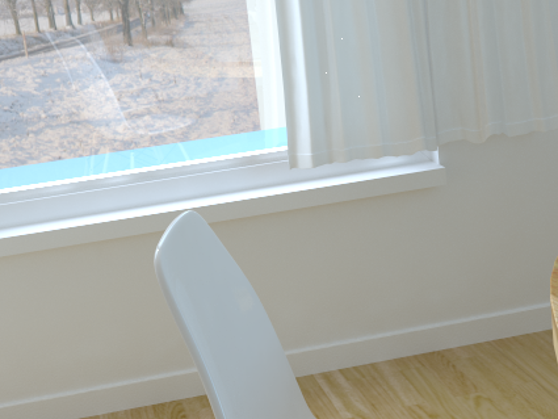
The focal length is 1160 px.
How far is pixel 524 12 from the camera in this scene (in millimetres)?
3179

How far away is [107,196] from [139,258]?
0.19 metres

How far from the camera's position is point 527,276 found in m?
3.43

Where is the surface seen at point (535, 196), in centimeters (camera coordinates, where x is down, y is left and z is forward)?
(-4, -74, 338)

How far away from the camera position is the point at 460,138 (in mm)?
3192

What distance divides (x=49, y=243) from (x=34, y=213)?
5.0 inches

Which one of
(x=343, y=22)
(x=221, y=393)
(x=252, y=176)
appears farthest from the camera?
(x=252, y=176)

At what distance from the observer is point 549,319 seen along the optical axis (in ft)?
11.4

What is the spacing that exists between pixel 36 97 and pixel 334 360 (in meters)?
1.12

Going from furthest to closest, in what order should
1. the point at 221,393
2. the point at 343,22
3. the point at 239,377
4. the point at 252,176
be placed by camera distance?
1. the point at 252,176
2. the point at 343,22
3. the point at 239,377
4. the point at 221,393

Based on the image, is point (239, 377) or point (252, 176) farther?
point (252, 176)

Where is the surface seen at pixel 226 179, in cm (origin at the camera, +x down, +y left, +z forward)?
(-8, 15, 323)

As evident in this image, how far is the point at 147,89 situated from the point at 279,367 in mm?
1566

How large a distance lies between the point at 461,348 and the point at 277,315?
0.55 m

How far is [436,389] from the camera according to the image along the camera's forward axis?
3149 millimetres

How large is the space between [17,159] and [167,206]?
0.42 meters

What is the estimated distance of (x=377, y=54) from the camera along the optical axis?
10.1 feet

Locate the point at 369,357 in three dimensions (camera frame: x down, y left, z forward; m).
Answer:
(0.42, -0.26, 3.37)

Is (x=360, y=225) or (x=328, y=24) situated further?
(x=360, y=225)

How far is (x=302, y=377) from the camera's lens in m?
3.32

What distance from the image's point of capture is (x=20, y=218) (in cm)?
313

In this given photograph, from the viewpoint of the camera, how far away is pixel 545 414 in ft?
9.62

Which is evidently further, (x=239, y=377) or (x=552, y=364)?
(x=552, y=364)
